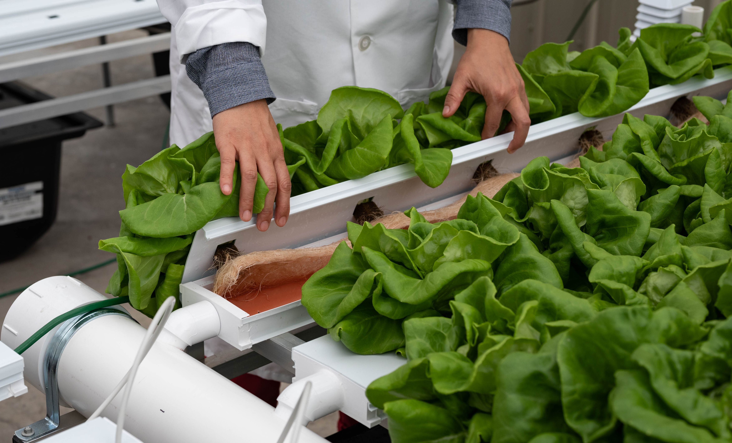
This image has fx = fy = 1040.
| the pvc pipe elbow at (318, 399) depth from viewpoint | 115.3 centimeters. |
